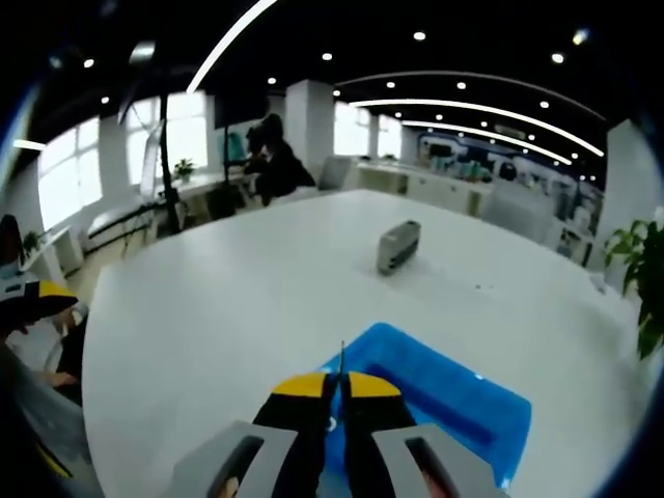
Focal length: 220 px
Query: What's the camera depth reading for the container at 437,398? Use m. Reply in plain English.
Result: Around 0.16 metres.
Query: From this vantage point, how far off is pixel 315,93? Use m. Reply in plain English.
Result: The camera is 2.90 metres from pixel 315,93.
Query: Say the depth of pixel 396,114. Use m. Reply in plain English.
Result: 4.73 metres from the camera.
Query: Which is the closer of the two, pixel 211,122 or pixel 475,132? Reply in plain English.
Result: Pixel 211,122 is in front.
